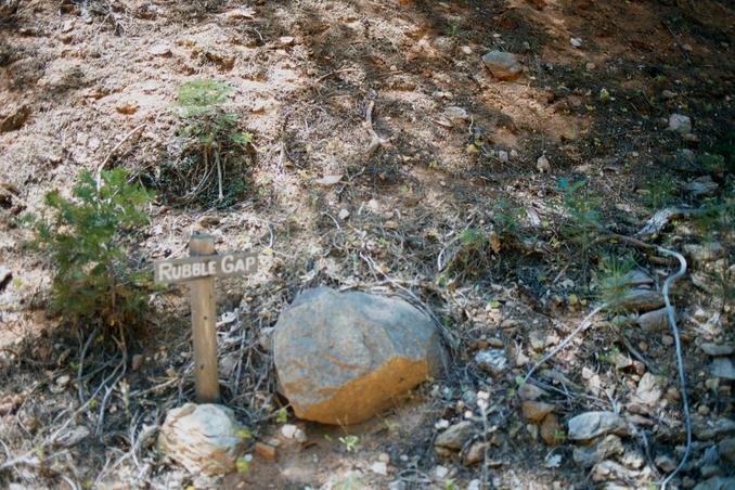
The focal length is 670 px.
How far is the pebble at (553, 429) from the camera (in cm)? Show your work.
Opposite edges: (552, 413), (552, 445)
True span ≈ 16.2 cm
Apparent span = 445 − 413 = 32 px
Distance = focal length × true span ÷ apparent span = 670 × 16.2 ÷ 32 = 339.2 cm
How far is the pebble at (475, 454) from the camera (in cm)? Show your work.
Opposite edges: (464, 452), (486, 452)
True span ≈ 10.6 cm
Apparent span = 486 − 464 = 22 px
Distance = focal length × true span ÷ apparent span = 670 × 10.6 ÷ 22 = 322.8 cm
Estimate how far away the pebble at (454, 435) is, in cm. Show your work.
Opposite edges: (436, 446), (471, 421)
True span ≈ 21.0 cm
Apparent span = √((471 − 436)² + (446 − 421)²) = 43 px
Distance = focal length × true span ÷ apparent span = 670 × 21.0 ÷ 43 = 327.2 cm
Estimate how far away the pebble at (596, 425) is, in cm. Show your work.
Opposite edges: (567, 431), (630, 423)
True span ≈ 31.0 cm
Apparent span = √((630 − 567)² + (431 − 423)²) = 64 px
Distance = focal length × true span ÷ apparent span = 670 × 31.0 ÷ 64 = 324.5 cm
